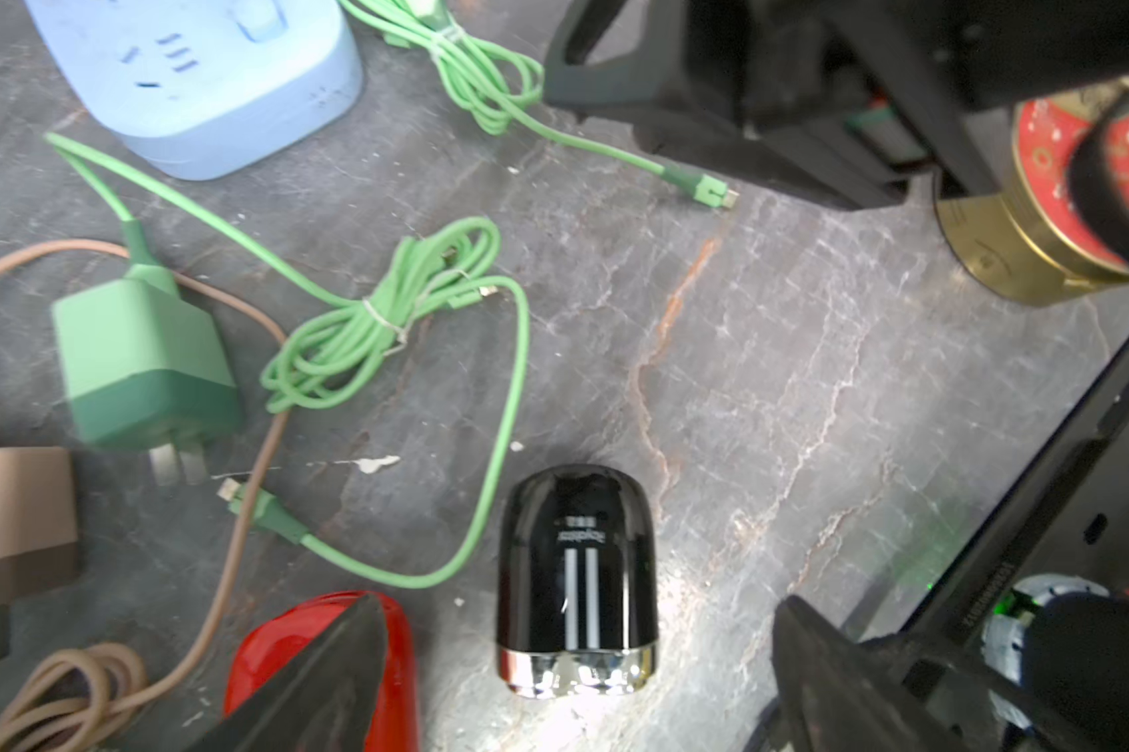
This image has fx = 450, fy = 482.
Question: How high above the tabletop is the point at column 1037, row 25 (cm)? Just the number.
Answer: 14.3

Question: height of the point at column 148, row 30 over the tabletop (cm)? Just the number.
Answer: 3.1

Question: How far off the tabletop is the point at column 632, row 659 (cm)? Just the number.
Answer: 3.3

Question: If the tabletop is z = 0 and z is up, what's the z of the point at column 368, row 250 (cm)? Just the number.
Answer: 0.0

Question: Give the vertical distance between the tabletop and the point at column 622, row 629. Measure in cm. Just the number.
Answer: 3.4

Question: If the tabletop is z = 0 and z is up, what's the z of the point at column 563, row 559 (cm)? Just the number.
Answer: 3.3

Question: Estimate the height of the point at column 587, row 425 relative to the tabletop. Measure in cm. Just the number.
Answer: 0.0

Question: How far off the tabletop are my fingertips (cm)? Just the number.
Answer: 8.6

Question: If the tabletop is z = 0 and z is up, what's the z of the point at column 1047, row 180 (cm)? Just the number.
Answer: 4.0

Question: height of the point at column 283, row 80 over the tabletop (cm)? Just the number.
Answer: 3.0

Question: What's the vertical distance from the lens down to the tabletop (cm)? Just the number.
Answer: 18.9

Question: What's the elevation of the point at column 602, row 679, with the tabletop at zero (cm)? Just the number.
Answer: 3.4

